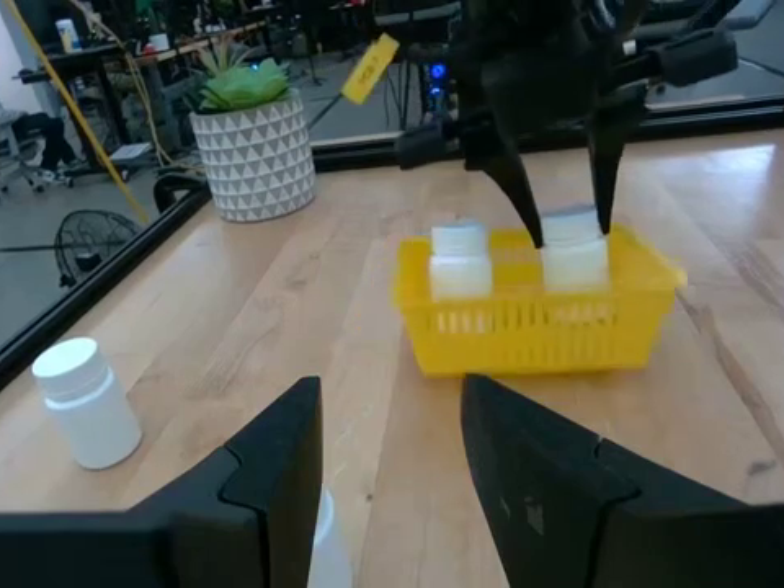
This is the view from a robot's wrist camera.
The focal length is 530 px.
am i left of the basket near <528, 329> Yes
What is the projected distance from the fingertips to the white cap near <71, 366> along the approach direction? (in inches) Roughly 6.2 in.
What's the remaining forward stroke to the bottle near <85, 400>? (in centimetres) 15.8 cm along the approach axis.
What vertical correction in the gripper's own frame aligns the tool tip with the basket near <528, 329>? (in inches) The up/down offset of the basket near <528, 329> from the tool axis, in the tool frame, is 2.3 in down.
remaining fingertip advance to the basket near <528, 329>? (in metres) About 0.169 m.
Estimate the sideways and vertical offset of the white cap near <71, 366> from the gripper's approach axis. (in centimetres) The gripper should go 15.6 cm left and 7.6 cm down.
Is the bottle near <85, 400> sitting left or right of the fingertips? Confirmed: left.
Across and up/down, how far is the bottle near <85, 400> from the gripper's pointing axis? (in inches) The alignment correction needed for the bottle near <85, 400> in the gripper's own frame is 6.0 in left and 3.8 in down.
